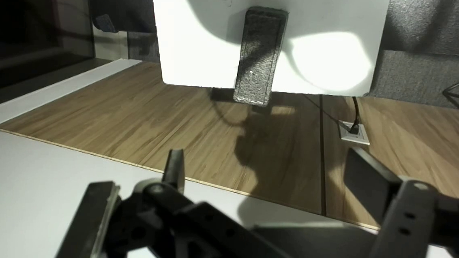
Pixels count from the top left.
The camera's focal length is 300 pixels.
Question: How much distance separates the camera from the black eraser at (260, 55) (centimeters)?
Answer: 38.6 centimeters

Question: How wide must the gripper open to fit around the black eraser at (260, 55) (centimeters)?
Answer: 5.0 centimeters

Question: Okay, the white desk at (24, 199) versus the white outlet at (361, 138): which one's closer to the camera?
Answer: the white desk

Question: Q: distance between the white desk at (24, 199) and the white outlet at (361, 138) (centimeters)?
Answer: 90.8 centimeters

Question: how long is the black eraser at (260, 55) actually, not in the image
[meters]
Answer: 0.128 meters

